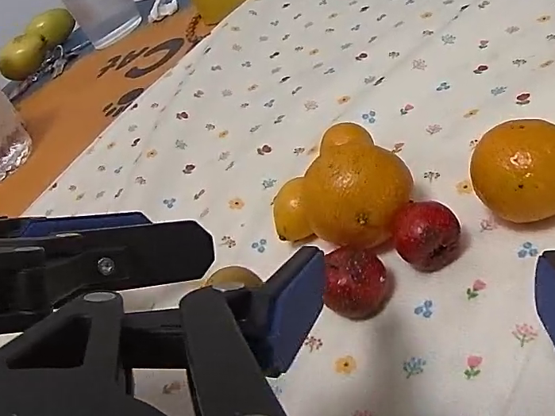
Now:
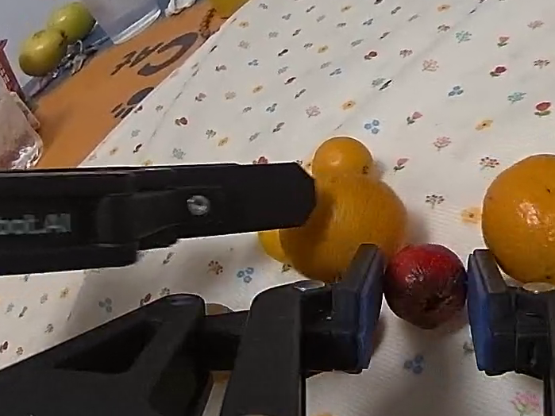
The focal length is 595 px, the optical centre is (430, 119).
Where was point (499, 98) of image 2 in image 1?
[482, 91]
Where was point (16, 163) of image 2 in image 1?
[5, 160]
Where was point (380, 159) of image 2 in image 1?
[379, 143]
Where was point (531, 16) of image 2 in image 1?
[508, 22]
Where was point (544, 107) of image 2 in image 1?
[524, 98]
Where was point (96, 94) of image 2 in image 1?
[82, 95]
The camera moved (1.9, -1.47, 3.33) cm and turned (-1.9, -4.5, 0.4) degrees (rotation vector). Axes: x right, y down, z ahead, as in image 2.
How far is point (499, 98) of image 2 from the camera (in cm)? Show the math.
Match in image 1: (482, 91)
Lens distortion: small
Without the rotation = (482, 91) rotated by (1.9, 4.5, -0.4) degrees = (529, 70)
Shift in x = 529 - 499 = 30 px
Pixels from centre = 529 - 430 = 99 px
Depth = (focal length * move right - pixels from centre * move ahead) / shift = (595 * 1.9 - 99 * 3.33) / 30 = (1130.5 - 329.67) / 30 = 800.83 / 30 = 26.7 cm
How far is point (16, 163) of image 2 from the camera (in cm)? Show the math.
Match in image 1: (5, 160)
Lens distortion: too large to triangulate
Estimated depth ≈ 42.9 cm
